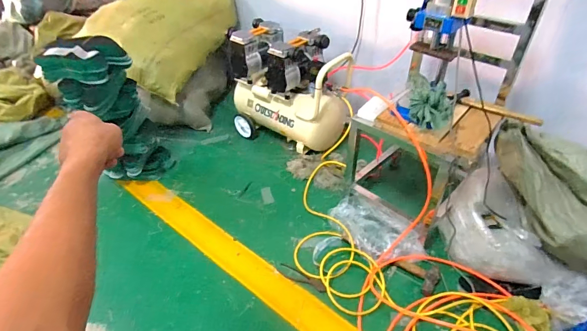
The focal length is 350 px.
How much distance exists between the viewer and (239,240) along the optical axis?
1.46 metres

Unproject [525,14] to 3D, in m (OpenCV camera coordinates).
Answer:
(0.733, -0.476, 1.117)

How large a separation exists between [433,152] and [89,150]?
3.275ft

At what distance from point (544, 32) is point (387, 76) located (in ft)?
2.06

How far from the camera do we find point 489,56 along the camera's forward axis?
4.138 ft

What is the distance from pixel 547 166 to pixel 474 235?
1.078ft

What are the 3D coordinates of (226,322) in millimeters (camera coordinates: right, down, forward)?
(-226, 531, 1194)

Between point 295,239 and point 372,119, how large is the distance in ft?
1.92

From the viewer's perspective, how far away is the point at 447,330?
43.74 inches

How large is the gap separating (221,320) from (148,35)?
1473 mm

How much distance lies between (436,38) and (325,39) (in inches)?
27.99

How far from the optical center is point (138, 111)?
1577 millimetres

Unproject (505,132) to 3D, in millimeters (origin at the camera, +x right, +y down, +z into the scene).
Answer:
(772, -122, 1289)

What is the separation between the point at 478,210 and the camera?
4.078ft

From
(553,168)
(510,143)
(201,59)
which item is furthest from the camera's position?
(201,59)

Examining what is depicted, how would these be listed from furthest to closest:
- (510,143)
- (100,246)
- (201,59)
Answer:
1. (201,59)
2. (100,246)
3. (510,143)

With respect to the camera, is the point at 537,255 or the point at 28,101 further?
the point at 28,101

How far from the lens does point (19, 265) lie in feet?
0.90

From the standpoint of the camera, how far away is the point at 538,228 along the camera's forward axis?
118.8cm

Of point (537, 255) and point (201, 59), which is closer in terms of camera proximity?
point (537, 255)

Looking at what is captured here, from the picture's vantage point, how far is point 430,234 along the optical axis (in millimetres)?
1405

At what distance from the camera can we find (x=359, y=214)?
1515 mm

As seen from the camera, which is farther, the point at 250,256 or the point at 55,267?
the point at 250,256
